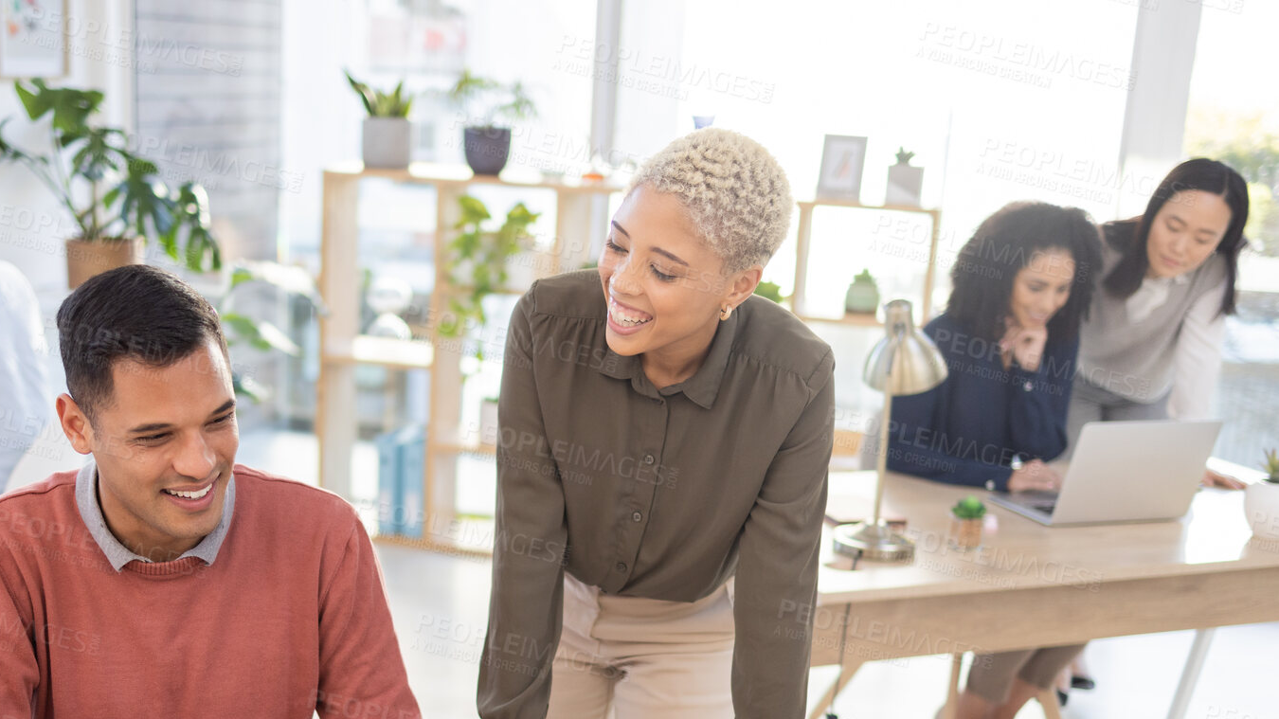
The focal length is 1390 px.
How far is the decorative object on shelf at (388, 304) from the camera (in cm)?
523.0
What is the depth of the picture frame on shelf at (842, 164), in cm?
430.9
